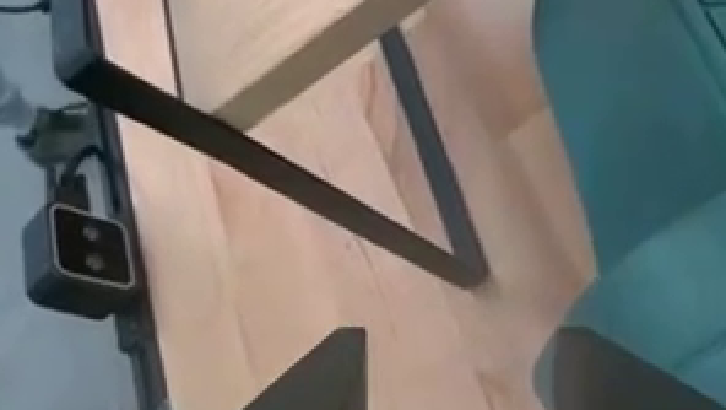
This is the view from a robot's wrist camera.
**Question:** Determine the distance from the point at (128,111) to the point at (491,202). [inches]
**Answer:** It's about 6.5 in.

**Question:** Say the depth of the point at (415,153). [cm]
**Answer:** Approximately 33.7 cm.

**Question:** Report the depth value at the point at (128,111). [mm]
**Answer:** About 179 mm from the camera.

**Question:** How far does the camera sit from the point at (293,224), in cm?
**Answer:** 36.8 cm or so.

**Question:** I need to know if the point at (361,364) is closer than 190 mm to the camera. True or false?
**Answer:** true

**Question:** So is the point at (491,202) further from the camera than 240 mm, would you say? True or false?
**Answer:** true

